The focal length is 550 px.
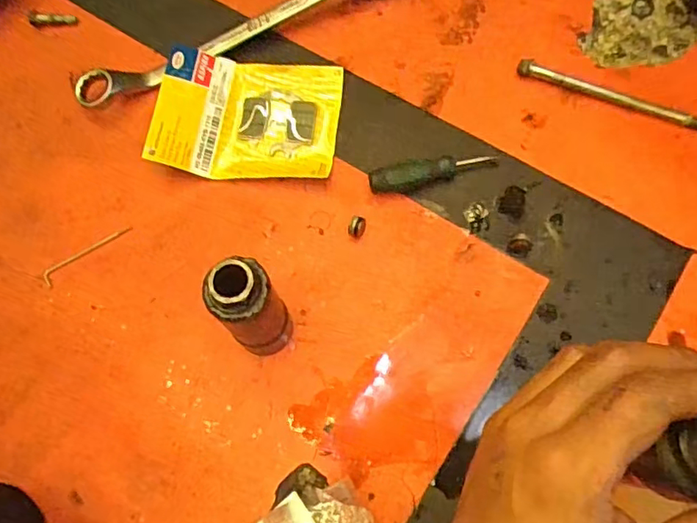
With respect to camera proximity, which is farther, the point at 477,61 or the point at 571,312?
the point at 477,61

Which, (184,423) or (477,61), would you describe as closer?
(184,423)

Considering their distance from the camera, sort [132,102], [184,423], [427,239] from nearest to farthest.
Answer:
[184,423]
[427,239]
[132,102]

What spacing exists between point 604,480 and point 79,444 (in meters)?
0.48

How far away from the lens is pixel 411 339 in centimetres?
53.0

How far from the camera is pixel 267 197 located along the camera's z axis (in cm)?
58.9

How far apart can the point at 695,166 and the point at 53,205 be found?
2.259 ft

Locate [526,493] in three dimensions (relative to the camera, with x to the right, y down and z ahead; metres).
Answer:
(0.065, 0.084, 0.202)

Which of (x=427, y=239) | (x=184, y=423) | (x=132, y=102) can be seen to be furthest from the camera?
(x=132, y=102)

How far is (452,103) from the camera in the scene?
62.6cm

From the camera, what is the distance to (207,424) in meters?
0.51

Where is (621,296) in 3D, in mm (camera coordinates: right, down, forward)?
(267, 34, 543)

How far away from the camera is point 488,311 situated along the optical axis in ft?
1.75

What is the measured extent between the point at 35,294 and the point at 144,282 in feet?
0.37

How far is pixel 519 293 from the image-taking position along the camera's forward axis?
54.0 cm

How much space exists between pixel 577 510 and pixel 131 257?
0.49m

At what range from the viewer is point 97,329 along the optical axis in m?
0.55

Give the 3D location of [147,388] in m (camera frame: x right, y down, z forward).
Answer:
(-0.193, 0.122, 0.528)

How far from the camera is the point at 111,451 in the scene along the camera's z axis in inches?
20.09

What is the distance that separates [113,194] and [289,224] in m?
0.20

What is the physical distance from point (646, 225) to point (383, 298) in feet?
0.92

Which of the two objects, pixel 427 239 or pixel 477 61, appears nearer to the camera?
pixel 427 239

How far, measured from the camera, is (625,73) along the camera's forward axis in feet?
2.10
